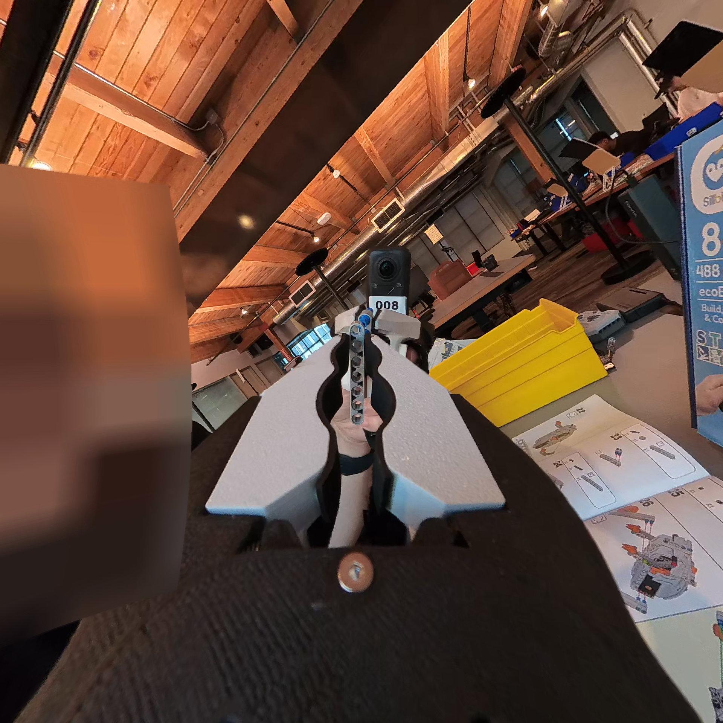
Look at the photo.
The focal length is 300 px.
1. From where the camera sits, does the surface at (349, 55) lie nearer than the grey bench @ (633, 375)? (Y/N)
N
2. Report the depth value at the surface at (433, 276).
2.89 m
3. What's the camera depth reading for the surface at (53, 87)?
1.60 m
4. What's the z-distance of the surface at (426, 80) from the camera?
4.54 m
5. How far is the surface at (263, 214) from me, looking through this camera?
3.03 m
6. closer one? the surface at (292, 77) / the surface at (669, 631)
The surface at (669, 631)
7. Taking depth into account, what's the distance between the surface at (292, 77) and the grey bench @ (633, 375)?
3.38 m
